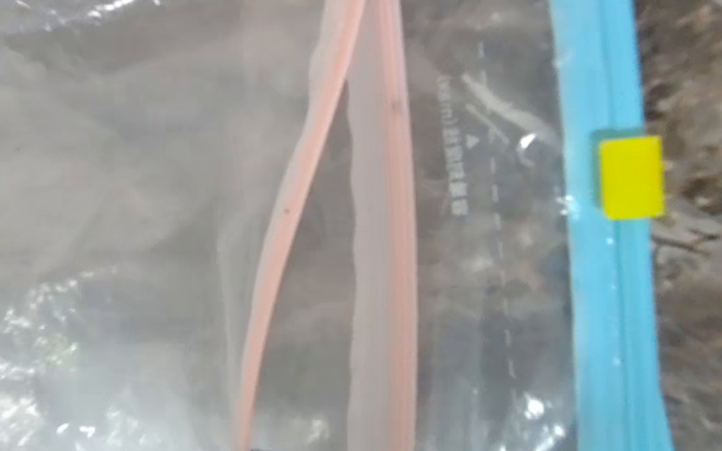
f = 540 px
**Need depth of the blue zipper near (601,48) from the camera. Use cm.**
Around 12.2 cm

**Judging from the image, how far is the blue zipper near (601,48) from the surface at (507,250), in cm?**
Around 4.3 cm

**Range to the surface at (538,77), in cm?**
Around 12.3 cm

